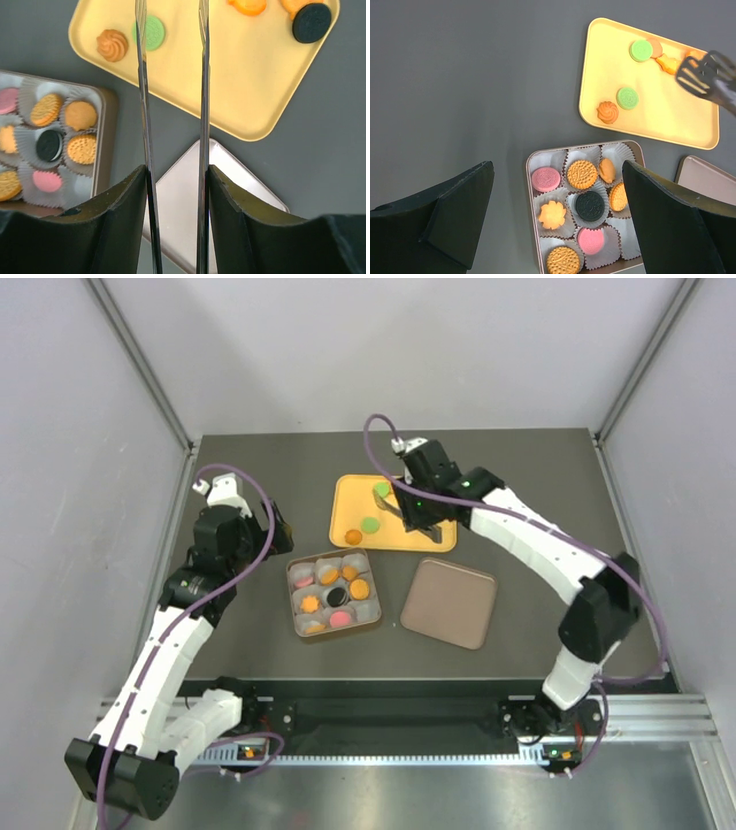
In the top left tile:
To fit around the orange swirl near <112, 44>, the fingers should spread 42mm.
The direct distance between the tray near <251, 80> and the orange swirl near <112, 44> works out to 194mm.
